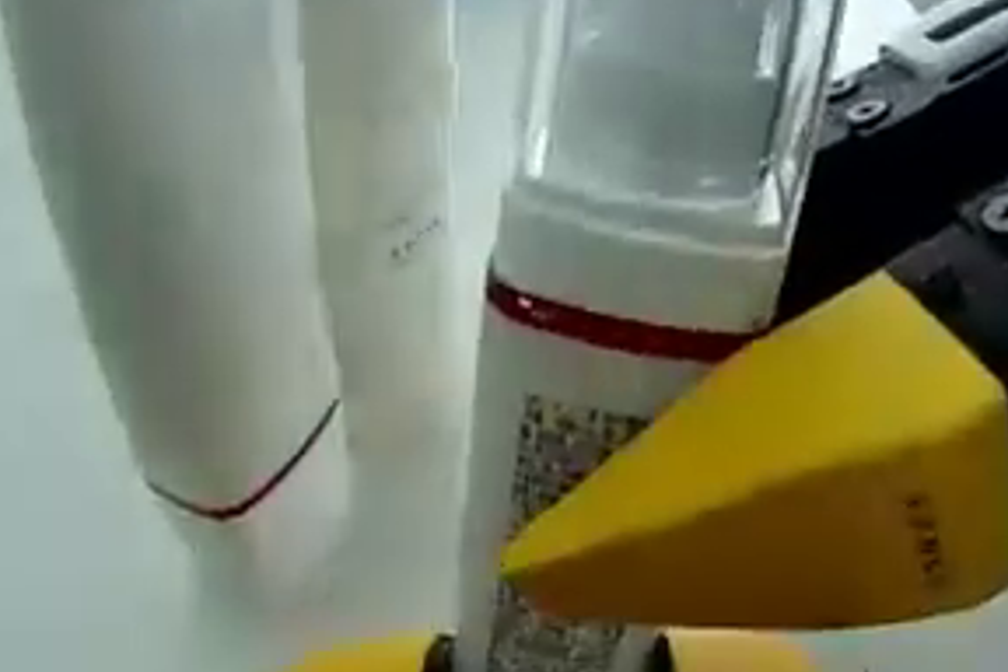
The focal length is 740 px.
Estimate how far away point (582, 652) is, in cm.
8.7
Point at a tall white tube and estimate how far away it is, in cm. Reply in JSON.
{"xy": [222, 320], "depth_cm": 9.5}
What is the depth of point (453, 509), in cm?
15.5
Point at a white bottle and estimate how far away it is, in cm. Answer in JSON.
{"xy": [687, 15], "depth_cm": 5.9}
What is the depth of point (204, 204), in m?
0.086
